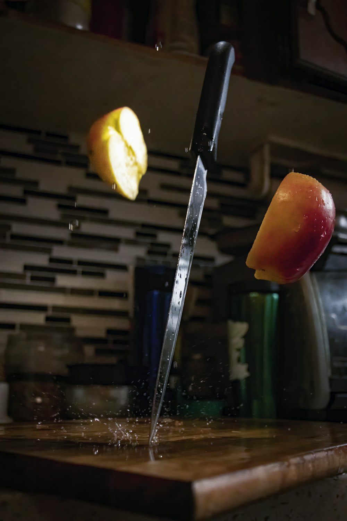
Operator: closest to cam between the cut apple half with exposed flesh at (119, 150) and the red and yellow apple half at (293, 230)?
Robot: red and yellow apple half
Operator: Tell me how far into the scene the point at (269, 92) sits, measured from the camera. Use centimeters. Number only.
Robot: 63.9
Operator: Distance of the point at (53, 78) from the lens, in centimeters? Number only.
Robot: 60.0
Operator: Give me the depth of the point at (68, 10). Use centimeters. Number only.
Robot: 54.9
